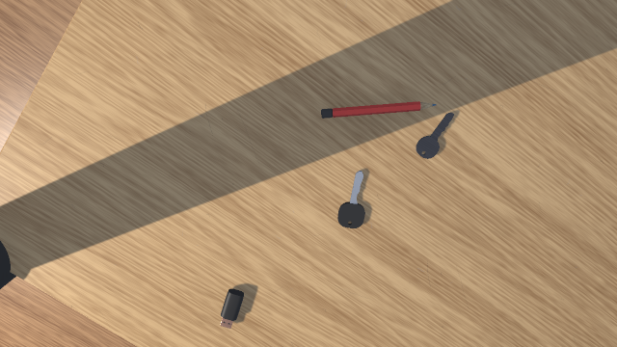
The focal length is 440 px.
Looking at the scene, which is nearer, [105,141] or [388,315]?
[105,141]

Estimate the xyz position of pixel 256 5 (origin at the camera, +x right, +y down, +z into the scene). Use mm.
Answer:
(-44, -144, 381)

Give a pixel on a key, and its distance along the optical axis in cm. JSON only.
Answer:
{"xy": [432, 140], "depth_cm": 40.9}

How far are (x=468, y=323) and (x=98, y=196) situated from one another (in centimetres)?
40.0

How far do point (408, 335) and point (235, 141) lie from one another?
276mm

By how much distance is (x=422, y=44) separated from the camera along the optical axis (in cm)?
38.8

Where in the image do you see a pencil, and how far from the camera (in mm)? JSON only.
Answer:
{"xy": [374, 109], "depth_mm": 398}

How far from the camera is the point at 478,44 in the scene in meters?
0.387

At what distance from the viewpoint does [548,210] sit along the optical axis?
43.1 cm

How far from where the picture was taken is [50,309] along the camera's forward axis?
4.475ft

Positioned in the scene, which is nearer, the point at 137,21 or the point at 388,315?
the point at 137,21

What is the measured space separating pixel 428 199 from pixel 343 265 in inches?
4.27

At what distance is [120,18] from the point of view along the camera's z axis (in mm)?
387

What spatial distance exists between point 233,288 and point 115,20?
0.918 ft

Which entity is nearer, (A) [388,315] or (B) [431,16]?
(B) [431,16]

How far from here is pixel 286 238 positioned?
44.6 cm

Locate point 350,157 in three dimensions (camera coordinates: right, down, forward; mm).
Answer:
(40, -15, 420)

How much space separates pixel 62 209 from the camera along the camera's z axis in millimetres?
442

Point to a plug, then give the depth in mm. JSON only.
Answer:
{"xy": [231, 307], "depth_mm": 459}

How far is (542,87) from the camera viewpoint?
1.301 feet
